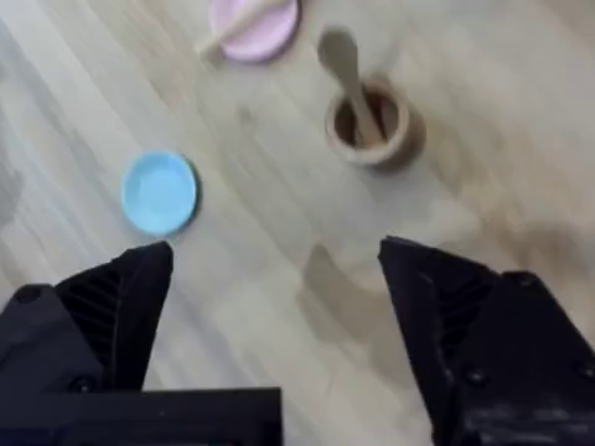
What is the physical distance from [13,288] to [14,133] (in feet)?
0.546

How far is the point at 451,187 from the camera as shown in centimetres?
35.1

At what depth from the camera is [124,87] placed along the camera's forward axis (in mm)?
429

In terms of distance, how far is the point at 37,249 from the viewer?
46.1 centimetres

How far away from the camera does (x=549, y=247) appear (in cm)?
33.4

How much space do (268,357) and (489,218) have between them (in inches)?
8.36

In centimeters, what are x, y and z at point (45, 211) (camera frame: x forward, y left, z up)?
(45.7, 26.2, 1.2)

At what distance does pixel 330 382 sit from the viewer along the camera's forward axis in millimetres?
382

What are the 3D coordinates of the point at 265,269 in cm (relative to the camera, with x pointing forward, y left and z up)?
(39.3, 2.8, -4.0)

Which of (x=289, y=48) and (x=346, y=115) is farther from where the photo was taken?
(x=289, y=48)

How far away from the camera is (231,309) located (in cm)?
40.3

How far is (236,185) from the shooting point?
0.399 m

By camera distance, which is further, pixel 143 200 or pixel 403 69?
pixel 143 200

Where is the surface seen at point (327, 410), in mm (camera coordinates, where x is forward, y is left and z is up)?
(383, -25, -157)

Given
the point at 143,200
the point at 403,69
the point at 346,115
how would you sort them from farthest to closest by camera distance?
1. the point at 143,200
2. the point at 403,69
3. the point at 346,115

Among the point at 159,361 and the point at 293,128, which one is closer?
the point at 293,128

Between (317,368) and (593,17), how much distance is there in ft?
1.083

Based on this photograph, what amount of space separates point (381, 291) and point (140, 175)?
0.792ft

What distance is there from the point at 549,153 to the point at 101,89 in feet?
1.300

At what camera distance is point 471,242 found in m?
0.348

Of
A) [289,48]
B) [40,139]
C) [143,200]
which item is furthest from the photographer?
[40,139]

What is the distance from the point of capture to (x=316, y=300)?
38.2 centimetres

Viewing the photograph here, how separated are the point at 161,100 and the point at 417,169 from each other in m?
0.239
